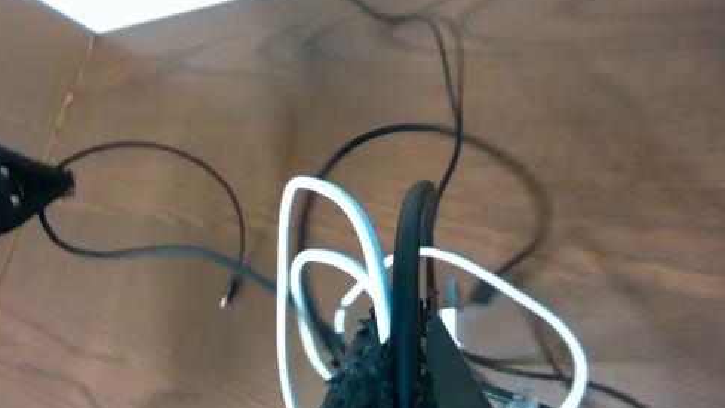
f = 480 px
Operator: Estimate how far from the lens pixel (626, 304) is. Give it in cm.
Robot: 34 cm
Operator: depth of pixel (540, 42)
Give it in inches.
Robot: 17 in
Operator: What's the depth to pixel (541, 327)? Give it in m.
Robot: 0.37 m
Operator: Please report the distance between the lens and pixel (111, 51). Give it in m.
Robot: 0.91 m
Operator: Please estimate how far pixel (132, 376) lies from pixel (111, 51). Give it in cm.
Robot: 60 cm
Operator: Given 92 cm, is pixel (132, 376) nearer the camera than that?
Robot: Yes
